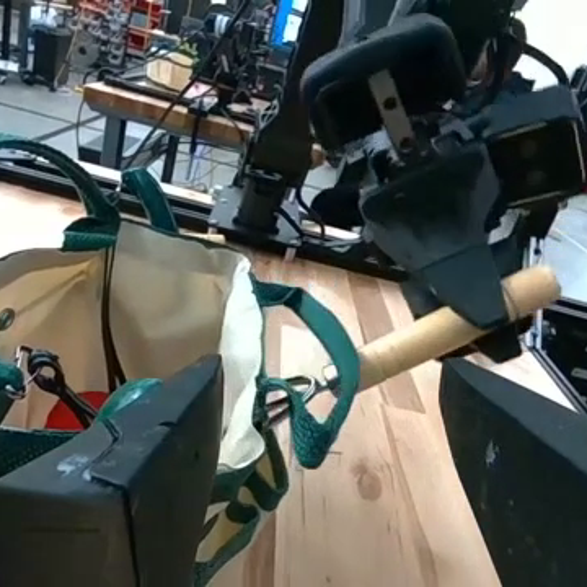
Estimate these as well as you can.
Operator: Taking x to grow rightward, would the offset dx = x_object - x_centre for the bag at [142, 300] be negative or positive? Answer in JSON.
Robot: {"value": "negative"}
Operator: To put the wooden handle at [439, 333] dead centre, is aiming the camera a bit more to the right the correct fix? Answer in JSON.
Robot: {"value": "yes"}
